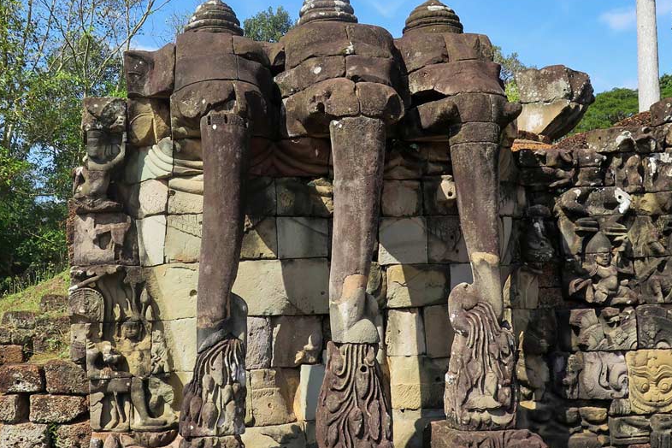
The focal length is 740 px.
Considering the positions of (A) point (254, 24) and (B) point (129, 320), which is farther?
(A) point (254, 24)

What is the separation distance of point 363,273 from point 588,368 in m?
3.14

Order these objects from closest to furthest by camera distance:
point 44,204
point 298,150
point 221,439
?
point 221,439 → point 298,150 → point 44,204

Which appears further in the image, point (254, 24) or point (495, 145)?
point (254, 24)

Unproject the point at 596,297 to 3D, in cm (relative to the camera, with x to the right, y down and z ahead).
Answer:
(258, 73, 738)

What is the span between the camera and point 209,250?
561 cm

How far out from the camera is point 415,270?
6.82 metres

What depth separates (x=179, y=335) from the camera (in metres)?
6.57

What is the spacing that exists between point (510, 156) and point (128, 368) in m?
4.06

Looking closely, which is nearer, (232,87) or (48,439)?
(232,87)

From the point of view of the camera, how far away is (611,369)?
286 inches

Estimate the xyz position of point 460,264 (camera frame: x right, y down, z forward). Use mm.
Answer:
(1153, 376, 6892)

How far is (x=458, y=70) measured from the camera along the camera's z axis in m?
6.17

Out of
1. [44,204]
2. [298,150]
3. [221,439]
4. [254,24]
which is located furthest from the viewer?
[254,24]

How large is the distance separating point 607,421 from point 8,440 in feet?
19.5

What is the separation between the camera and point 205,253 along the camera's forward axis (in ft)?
18.4

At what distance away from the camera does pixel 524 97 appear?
8233 mm

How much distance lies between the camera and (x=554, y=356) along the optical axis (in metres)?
7.41

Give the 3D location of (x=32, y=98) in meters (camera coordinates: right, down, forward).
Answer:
(-6.75, -2.79, 16.55)

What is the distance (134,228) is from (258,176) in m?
1.22

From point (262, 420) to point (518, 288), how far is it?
2765mm

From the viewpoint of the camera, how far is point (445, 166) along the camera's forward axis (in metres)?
6.87

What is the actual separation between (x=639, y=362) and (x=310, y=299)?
3292mm
